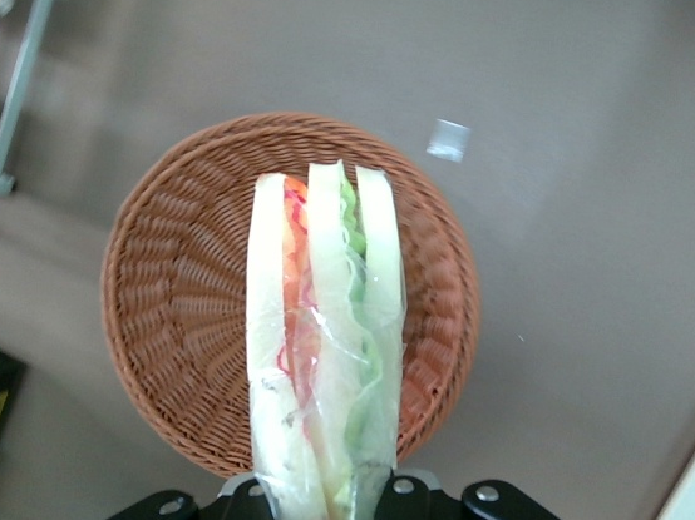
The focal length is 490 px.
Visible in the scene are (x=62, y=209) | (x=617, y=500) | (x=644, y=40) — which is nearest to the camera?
(x=644, y=40)

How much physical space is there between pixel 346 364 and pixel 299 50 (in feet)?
1.157

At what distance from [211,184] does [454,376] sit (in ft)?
0.809

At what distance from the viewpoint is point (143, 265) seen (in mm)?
406

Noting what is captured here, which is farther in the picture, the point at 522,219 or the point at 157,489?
the point at 157,489

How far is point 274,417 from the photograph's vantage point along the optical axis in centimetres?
11.8

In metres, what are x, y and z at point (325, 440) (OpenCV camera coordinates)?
(-0.005, 0.043, 0.114)

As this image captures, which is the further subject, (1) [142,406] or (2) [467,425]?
(2) [467,425]

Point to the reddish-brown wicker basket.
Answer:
(168, 301)

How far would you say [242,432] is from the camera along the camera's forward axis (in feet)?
1.358

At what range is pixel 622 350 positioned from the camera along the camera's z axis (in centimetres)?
39.8

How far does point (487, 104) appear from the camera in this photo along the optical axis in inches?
15.57

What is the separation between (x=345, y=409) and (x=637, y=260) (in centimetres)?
36.5

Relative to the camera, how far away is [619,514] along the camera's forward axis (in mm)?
409

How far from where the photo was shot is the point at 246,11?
41.3cm

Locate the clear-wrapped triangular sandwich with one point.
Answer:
[319,351]

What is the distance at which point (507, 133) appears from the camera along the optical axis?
0.395 metres

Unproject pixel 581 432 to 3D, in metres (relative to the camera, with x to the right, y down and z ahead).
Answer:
(0.202, 0.150, 0.407)

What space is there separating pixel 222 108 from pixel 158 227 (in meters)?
0.115
